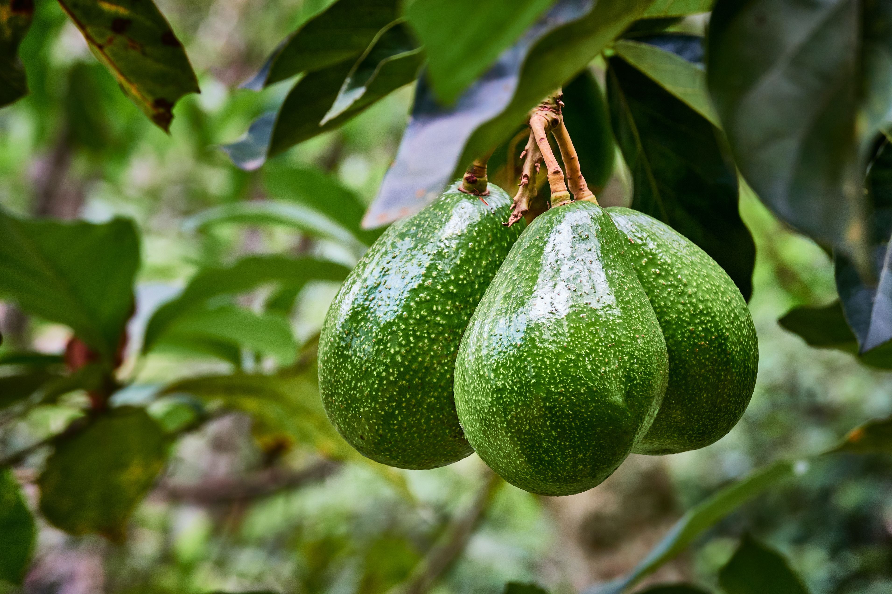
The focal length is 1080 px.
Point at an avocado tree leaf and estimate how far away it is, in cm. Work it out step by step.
Pixel: (679, 169)
Opposite edges: (611, 59), (752, 290)
Size in pixels = sqrt((752 - 611)**2 + (290 - 59)**2) = 271 px
Physical size ~ 13.0 cm
Distance from the camera = focal length * physical size / size in pixels = 1080 * 13.0 / 271 = 51.8 cm
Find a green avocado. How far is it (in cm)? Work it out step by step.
Pixel: (562, 356)
Opposite edges: (541, 492), (583, 204)
Size in pixels = sqrt((583 - 541)**2 + (492 - 204)**2) = 291 px
Physical size ~ 10.9 cm
Distance from the camera = focal length * physical size / size in pixels = 1080 * 10.9 / 291 = 40.5 cm
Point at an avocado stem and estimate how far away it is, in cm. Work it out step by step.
Pixel: (572, 163)
Opposite edges: (558, 99), (583, 199)
Size in pixels = sqrt((583 - 558)**2 + (199 - 99)**2) = 103 px
Physical size ~ 4.4 cm
Distance from the camera = focal length * physical size / size in pixels = 1080 * 4.4 / 103 = 46.1 cm
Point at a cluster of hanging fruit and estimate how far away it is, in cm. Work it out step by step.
Pixel: (536, 333)
Opposite edges: (322, 333), (754, 333)
Size in pixels = 754 - 322 = 432 px
Physical size ~ 17.2 cm
Distance from the camera = focal length * physical size / size in pixels = 1080 * 17.2 / 432 = 43.0 cm
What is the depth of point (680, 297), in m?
0.43
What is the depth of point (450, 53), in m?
0.31
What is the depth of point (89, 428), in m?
0.74
